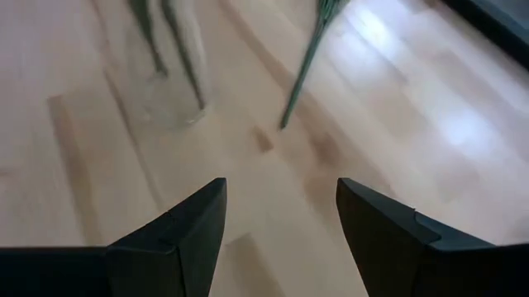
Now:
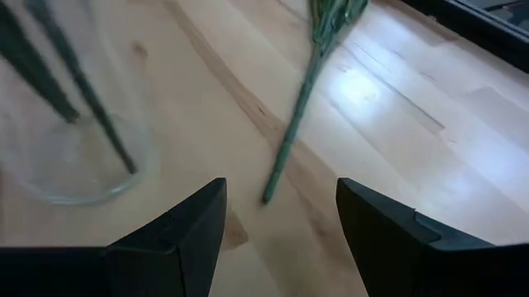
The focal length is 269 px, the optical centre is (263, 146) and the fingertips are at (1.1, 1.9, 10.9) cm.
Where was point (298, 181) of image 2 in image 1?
[303, 115]
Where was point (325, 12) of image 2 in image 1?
out of view
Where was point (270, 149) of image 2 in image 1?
[285, 95]
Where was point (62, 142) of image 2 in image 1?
[158, 87]
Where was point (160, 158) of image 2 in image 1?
[216, 101]
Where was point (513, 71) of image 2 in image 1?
[475, 35]
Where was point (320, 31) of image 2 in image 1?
[324, 3]
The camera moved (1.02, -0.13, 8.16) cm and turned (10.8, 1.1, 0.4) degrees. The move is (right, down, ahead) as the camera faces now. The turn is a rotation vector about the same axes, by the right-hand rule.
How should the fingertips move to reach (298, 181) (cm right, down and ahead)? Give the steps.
Same point in image 1: (303, 115)
Lens distortion: small
Without the rotation = (303, 115) rotated by (-10.8, -1.1, -0.4) degrees = (298, 166)
Shift in y = 166 - 181 = -15 px
Pixels from centre = 166 - 146 = 20 px
Depth = (focal length × move down - pixels from centre × move ahead) / shift = (269 × (-0.13) - 20 × 8.16) / (-15) = (-34.97 - 163.2) / (-15) = -198.17 / (-15) = 13.2 cm
Right of the camera = (x - centre x) × depth / focal length = (298 - 263) × 13.2 / 269 = 1.7 cm
Down from the camera = (y - centre y) × depth / focal length = (181 - 146) × 13.2 / 269 = 1.7 cm
Offset = (right, down, depth) - fingertips = (1.7, 1.7, 13.2) - (1.1, 1.9, 10.9) = (0.6, -0.2, 2.3) cm
Is that point where the fingertips would close? no
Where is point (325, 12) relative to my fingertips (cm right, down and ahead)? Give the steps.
Same point in image 1: out of view, so can't triangulate
Estimated depth ≈ 23.7 cm
Right of the camera = (x - centre x) × depth / focal length = (325 - 263) × 23.7 / 269 = 5.5 cm
Down from the camera = (y - centre y) × depth / focal length = (12 - 146) × 23.7 / 269 = -11.8 cm
Offset = (right, down, depth) - fingertips = (5.5, -11.8, 23.7) - (1.1, 1.9, 10.9) = (4.4, -13.7, 12.8) cm
Is that point where the fingertips would close? no
